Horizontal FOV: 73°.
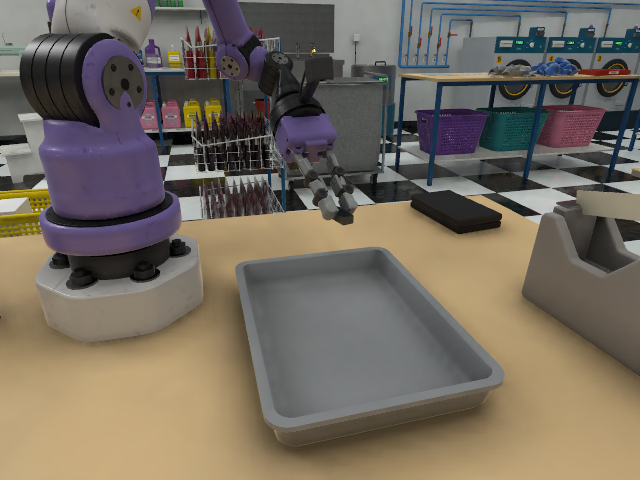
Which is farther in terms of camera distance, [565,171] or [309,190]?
[565,171]

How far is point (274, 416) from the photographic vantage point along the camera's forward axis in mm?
265

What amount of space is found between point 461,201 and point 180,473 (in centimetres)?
53.7

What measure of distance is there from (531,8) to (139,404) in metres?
7.096

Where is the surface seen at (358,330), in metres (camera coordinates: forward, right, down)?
(0.390, 0.034, 0.081)

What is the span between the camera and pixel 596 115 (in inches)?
152.30

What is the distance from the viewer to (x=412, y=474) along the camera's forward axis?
263 mm

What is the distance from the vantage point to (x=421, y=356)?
0.358 meters

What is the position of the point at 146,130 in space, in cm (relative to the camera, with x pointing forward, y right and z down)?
(474.0, -188.4, -118.9)

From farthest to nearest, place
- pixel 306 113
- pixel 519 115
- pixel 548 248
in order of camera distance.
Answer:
1. pixel 519 115
2. pixel 306 113
3. pixel 548 248

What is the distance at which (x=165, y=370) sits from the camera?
34.7cm

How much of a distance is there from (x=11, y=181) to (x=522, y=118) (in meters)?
4.516

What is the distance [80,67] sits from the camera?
0.323 meters

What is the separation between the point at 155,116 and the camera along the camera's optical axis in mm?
4737

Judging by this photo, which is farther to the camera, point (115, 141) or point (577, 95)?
point (577, 95)

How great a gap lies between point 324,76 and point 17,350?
1.244 feet

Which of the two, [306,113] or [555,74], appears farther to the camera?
[555,74]

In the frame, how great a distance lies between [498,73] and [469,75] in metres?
0.221

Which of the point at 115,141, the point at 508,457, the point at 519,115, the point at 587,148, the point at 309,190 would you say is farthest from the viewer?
the point at 587,148

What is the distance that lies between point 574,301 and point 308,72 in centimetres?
33.8

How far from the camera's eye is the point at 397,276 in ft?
1.459

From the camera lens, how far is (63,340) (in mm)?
383

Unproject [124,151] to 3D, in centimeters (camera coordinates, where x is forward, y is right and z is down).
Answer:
(35.6, -15.9, -7.2)
